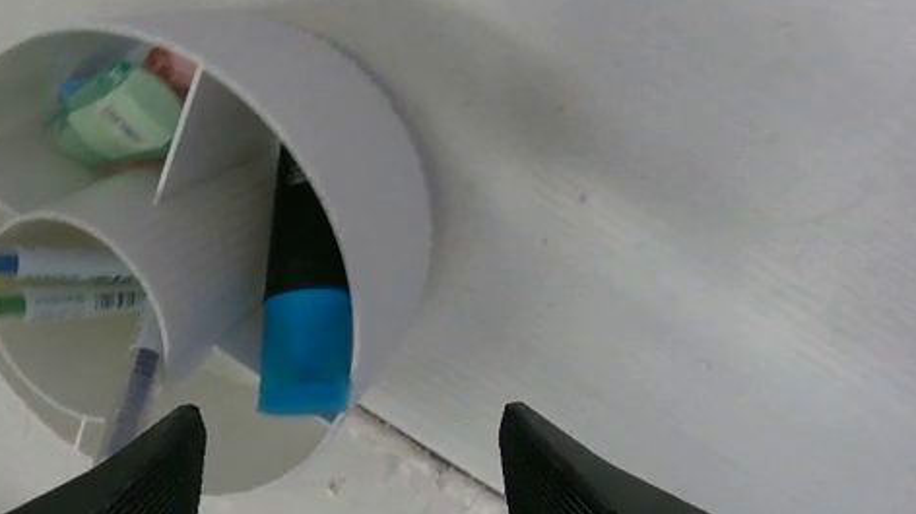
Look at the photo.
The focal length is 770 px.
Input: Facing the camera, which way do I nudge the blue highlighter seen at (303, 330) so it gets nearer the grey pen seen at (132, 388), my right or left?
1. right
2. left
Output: 1
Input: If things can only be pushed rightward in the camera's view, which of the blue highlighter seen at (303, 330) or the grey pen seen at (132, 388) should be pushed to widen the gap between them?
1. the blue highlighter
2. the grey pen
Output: 1
